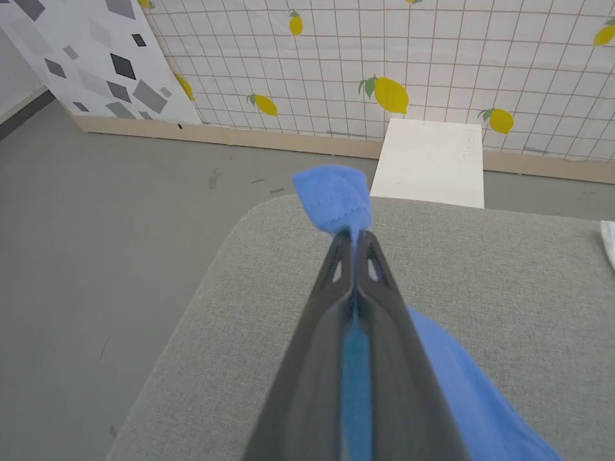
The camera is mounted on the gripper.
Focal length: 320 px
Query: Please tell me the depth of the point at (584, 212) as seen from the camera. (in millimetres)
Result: ~662 mm
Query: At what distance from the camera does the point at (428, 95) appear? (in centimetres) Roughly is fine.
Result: ~67 cm
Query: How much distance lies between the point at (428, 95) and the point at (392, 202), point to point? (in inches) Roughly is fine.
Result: ~19 in
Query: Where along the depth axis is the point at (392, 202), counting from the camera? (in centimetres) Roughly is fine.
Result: ~33 cm
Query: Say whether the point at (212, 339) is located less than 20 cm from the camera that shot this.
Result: Nope
